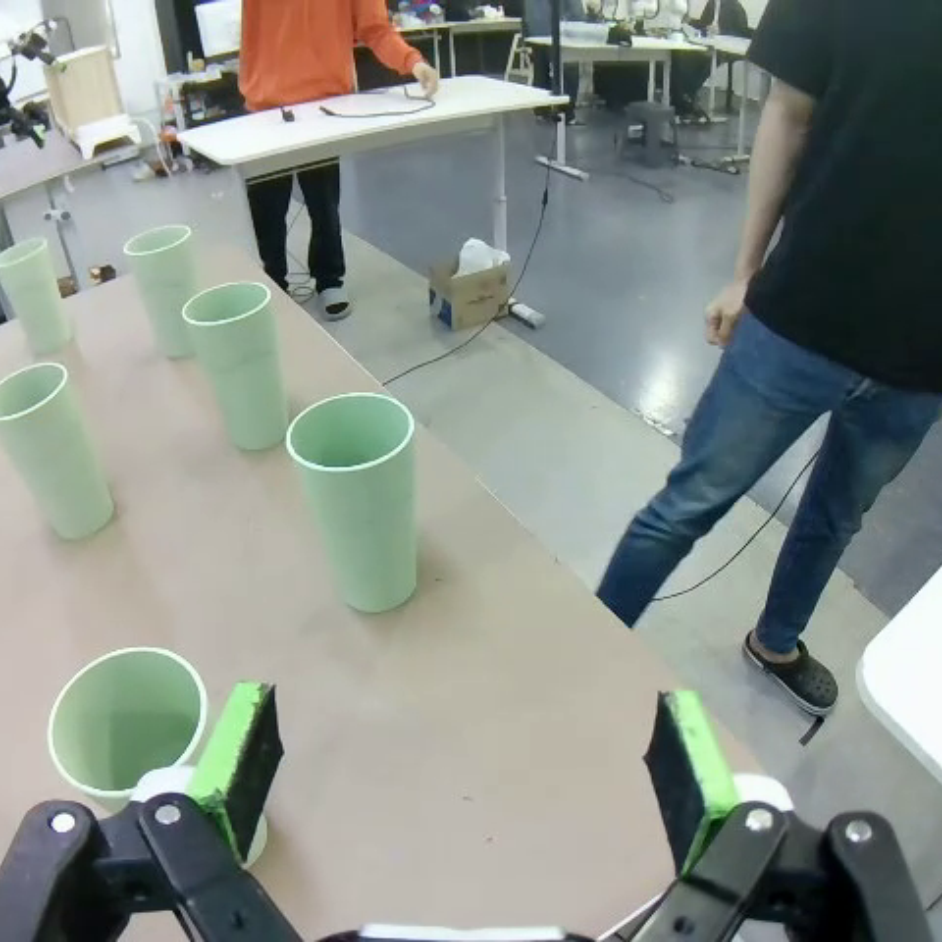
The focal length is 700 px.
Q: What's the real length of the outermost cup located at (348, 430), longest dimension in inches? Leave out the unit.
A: 6.7
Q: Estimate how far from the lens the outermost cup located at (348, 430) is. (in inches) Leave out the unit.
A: 20.8
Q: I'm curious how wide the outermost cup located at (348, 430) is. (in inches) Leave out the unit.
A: 2.9
